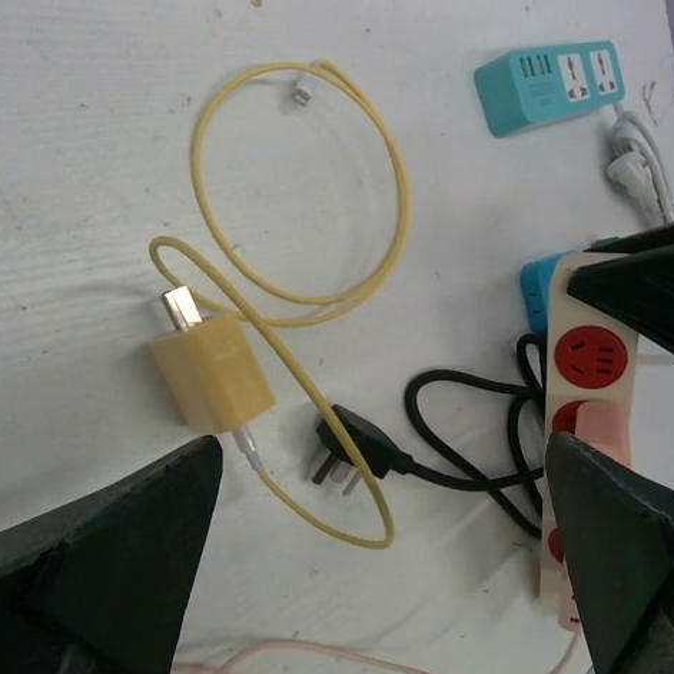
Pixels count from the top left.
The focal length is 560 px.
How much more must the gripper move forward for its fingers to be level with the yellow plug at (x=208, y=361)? 5.6 cm
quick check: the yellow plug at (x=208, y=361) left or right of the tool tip left
